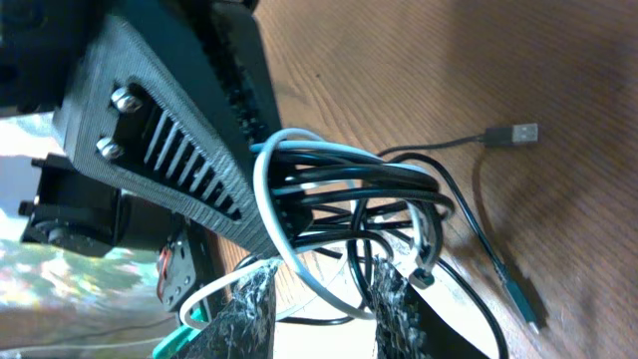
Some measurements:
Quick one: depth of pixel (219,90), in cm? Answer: Approx. 9.1 centimeters.
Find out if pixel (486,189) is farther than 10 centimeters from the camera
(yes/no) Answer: Yes.
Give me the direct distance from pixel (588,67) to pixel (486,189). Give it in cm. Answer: Approx. 9.0 centimeters.
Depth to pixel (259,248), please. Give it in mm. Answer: Approx. 100 millimeters.
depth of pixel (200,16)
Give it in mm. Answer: Approx. 101 millimeters.
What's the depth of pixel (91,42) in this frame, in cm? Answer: Approx. 8.2 centimeters.
